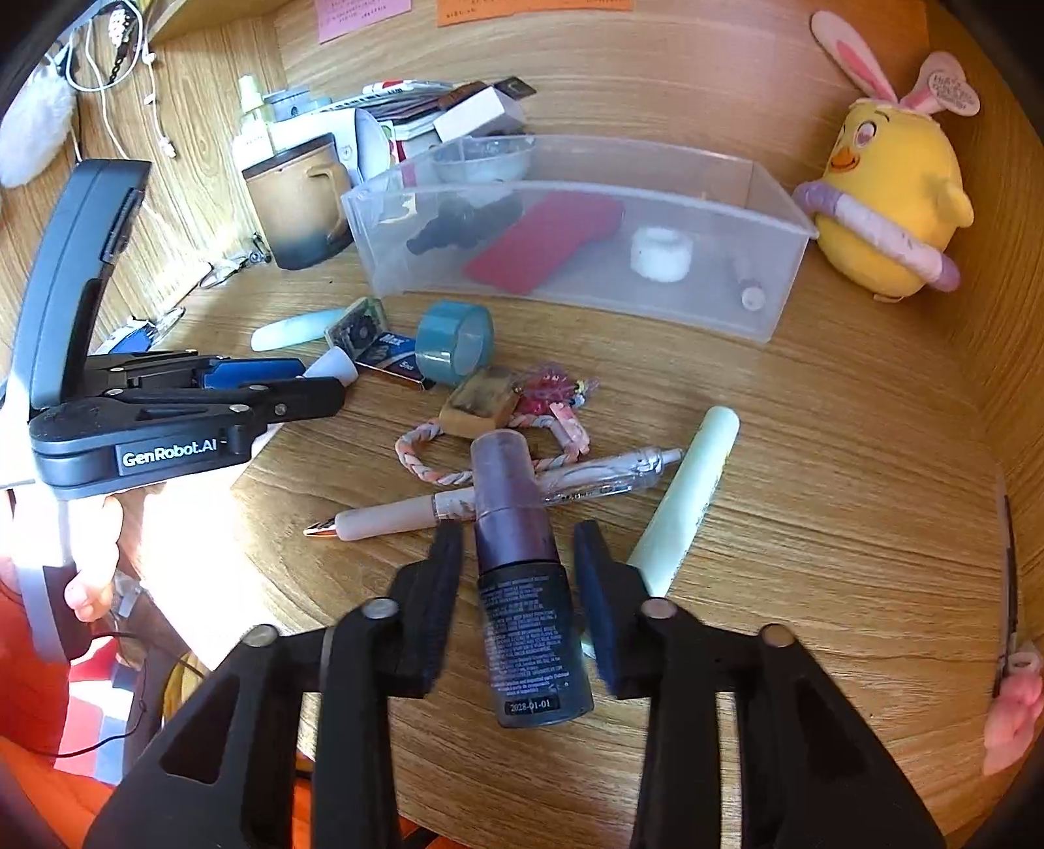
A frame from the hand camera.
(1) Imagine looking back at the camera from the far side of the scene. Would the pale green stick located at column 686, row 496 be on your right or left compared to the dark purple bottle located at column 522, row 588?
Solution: Left.
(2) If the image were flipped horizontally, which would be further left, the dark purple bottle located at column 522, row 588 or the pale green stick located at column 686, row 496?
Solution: The pale green stick.
